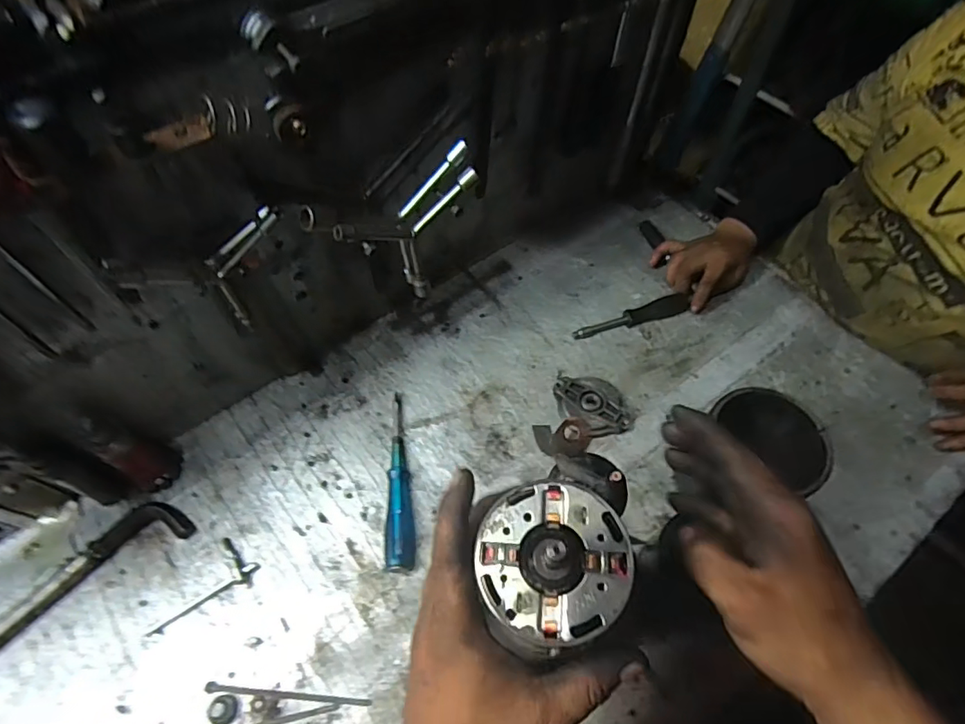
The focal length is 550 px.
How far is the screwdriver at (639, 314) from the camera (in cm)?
69.1
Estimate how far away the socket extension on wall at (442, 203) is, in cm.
48.2
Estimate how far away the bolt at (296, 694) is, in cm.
49.0
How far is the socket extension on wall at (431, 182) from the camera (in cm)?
48.9
